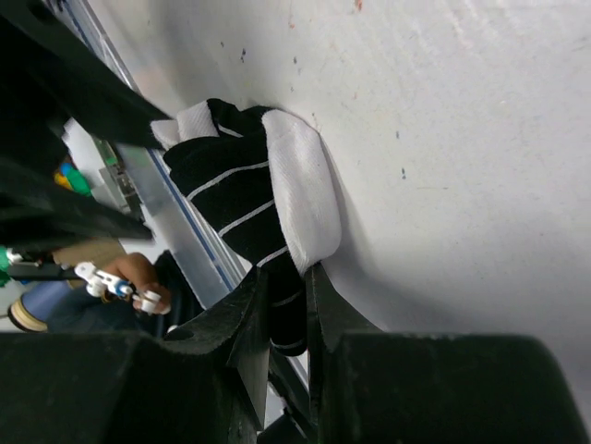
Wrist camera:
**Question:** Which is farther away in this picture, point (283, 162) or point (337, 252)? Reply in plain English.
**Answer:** For point (283, 162) versus point (337, 252), the deeper object is point (337, 252).

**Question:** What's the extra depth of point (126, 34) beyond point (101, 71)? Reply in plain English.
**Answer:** The distance from the camera to point (126, 34) minus the distance to point (101, 71) comes out to 10.0 centimetres.

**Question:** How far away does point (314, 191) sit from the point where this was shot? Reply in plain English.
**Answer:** The camera sees point (314, 191) at a depth of 11.6 centimetres.

